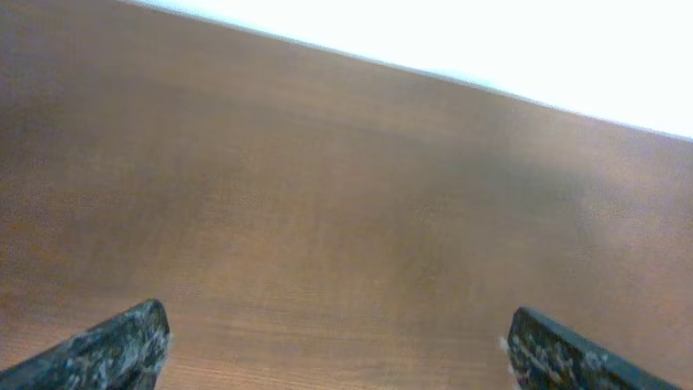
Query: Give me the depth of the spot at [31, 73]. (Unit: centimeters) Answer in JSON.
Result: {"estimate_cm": 37.5}
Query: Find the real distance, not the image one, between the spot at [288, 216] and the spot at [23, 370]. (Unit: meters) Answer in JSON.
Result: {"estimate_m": 0.275}
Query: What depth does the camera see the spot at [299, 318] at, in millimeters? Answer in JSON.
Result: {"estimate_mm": 276}
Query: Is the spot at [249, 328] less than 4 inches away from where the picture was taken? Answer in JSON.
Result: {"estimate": false}
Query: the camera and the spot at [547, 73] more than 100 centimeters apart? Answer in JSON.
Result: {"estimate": false}
